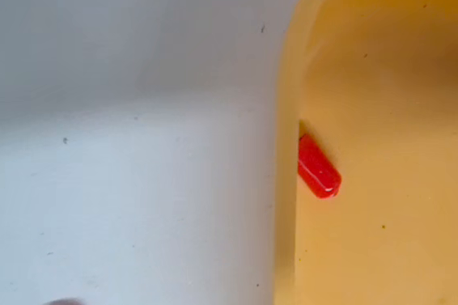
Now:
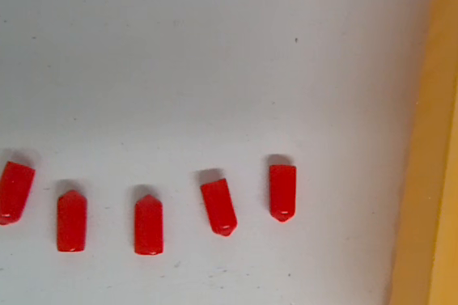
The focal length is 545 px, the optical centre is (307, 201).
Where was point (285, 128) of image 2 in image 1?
[66, 264]
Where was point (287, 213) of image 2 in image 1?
out of view
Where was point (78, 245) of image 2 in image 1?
out of view
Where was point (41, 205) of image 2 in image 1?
out of view
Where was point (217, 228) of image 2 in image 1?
out of view
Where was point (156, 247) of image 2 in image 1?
out of view
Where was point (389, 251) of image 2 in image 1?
out of view
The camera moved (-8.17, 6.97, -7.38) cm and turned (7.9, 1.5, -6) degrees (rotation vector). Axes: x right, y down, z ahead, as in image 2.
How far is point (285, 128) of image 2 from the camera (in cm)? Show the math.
Same point in image 1: (66, 264)
Lens distortion: small
With the camera's turn undone = (66, 264) rotated by (-7.9, -1.5, 6) degrees = (33, 315)
Disparity in x = 33 - 285 = -252 px
Pixels from centre = 33 - 307 = -274 px
Depth = (focal length · move right - pixels from centre · move ahead) / disparity = (545 · (-8.17) - (-274) · (-7.38)) / (-252) = (-4452.65 - 2022.12) / (-252) = -6474.77 / (-252) = 25.7 cm
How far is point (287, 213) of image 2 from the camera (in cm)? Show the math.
Same point in image 1: out of view, so can't triangulate
Depth by eye ≈ 25.1 cm
